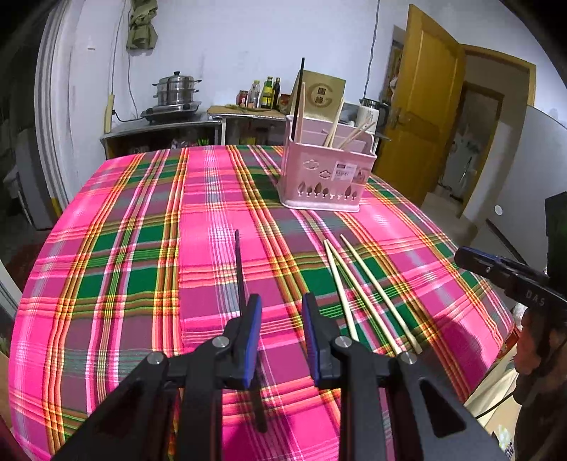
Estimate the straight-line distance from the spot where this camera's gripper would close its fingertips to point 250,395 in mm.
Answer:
87

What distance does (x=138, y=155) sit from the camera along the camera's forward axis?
0.477 m

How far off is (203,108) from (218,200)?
1378 millimetres

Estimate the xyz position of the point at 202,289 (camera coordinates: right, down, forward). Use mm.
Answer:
(-80, 47, 211)

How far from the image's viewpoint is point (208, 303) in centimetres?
20.0

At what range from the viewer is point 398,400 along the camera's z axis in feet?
0.163

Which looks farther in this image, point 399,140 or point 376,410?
point 399,140

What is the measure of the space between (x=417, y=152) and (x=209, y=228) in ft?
6.185

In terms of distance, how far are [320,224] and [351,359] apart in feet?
0.891

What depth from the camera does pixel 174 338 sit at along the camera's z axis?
164mm

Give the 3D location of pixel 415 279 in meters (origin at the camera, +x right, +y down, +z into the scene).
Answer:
(0.191, 0.051, 0.263)

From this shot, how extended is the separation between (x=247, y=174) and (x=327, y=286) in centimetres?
30.2

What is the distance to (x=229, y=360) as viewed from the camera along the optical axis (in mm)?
72

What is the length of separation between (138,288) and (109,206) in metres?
0.215

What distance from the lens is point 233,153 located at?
1.767 ft

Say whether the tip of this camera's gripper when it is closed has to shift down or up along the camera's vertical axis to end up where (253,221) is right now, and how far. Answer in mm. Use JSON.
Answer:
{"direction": "up", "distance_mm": 67}

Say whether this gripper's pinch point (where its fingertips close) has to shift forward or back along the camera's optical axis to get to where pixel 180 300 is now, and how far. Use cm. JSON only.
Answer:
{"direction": "forward", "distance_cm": 6.5}

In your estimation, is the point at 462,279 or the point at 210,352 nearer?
the point at 210,352

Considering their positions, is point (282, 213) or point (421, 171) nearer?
point (282, 213)

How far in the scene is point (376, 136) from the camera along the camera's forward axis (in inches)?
47.88

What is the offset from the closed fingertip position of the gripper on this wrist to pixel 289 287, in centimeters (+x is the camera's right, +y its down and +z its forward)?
(1.0, 1.2, 10.0)

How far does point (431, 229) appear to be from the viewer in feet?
1.236

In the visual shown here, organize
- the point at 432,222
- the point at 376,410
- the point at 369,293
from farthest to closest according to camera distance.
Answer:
the point at 432,222, the point at 369,293, the point at 376,410

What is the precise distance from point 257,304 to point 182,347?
0.105m

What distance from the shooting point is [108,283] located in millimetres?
189

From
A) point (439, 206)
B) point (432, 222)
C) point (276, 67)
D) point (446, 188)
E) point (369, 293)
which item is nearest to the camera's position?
point (369, 293)

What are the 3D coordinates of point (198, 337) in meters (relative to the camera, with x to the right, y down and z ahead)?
(-0.072, 0.082, 0.171)
